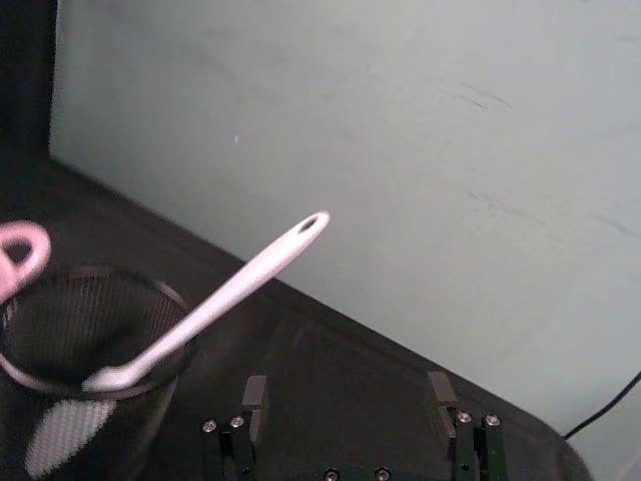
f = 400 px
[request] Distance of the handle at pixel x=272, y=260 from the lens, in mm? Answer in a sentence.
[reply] The depth of the handle at pixel x=272, y=260 is 190 millimetres.
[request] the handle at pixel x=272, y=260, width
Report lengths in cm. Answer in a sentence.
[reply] The handle at pixel x=272, y=260 measures 1.2 centimetres across.
